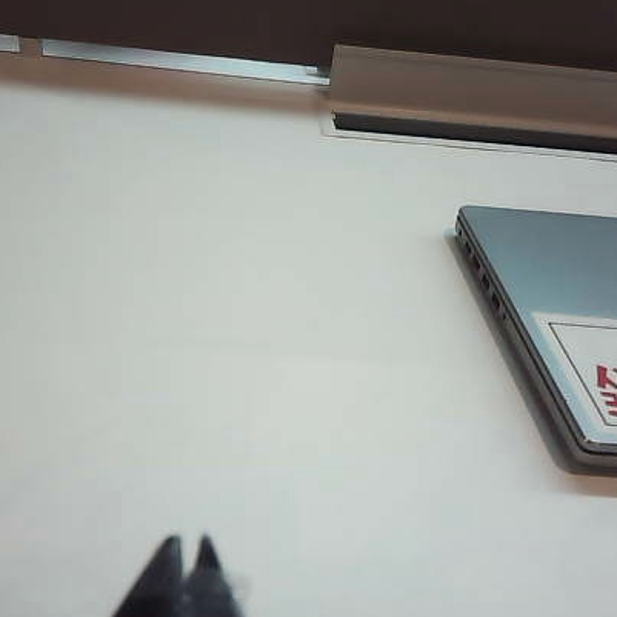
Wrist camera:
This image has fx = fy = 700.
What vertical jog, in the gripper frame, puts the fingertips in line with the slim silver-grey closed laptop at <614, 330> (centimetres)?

down: 12.4 cm

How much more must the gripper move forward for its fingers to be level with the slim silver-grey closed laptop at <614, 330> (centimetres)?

25.3 cm

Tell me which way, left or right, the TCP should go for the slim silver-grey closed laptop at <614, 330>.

right

